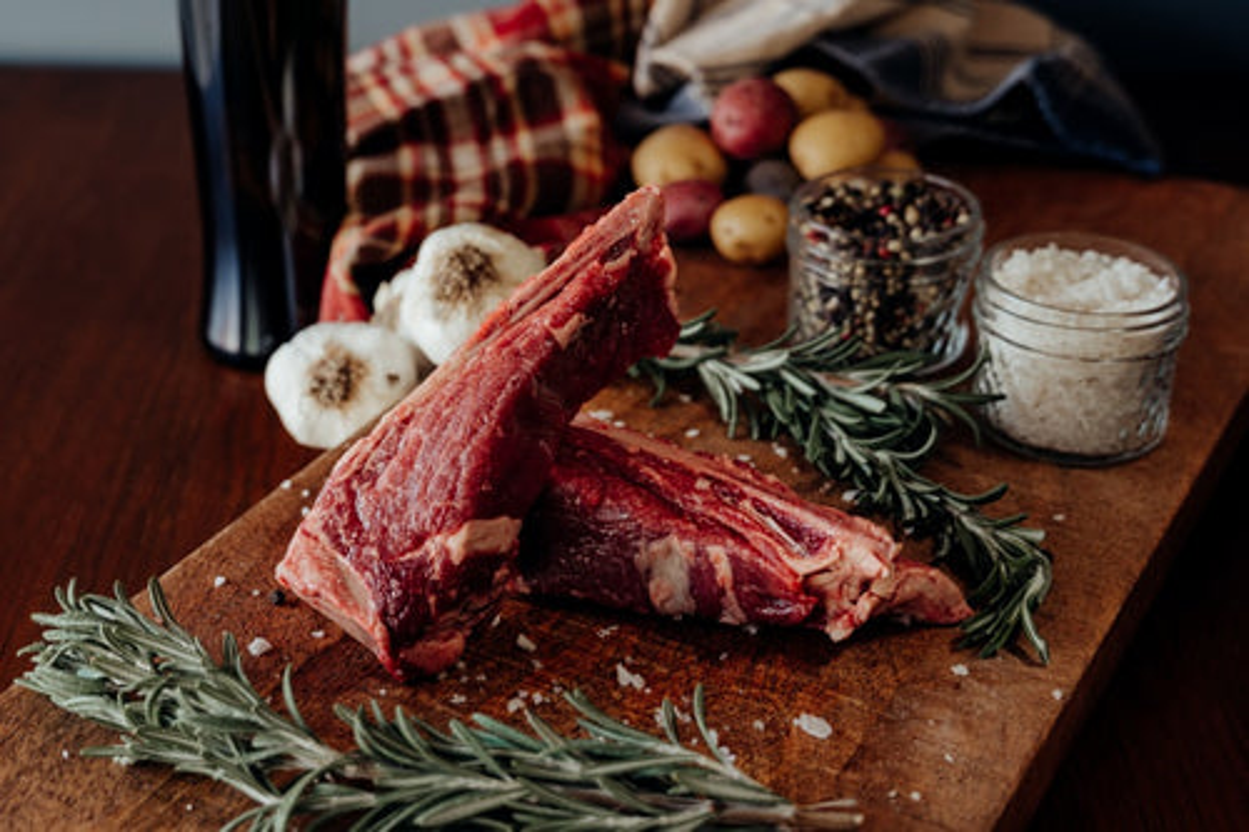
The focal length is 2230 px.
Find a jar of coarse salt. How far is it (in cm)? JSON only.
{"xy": [1077, 346], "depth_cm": 71.8}
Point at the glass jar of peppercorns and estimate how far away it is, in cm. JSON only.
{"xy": [883, 261], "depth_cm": 77.2}
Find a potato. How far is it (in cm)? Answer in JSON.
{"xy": [678, 156], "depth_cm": 90.5}
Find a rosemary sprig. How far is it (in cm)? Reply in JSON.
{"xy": [878, 453], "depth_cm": 70.4}
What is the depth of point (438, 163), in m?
0.90
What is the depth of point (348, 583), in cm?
63.7
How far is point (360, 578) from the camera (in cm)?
63.3
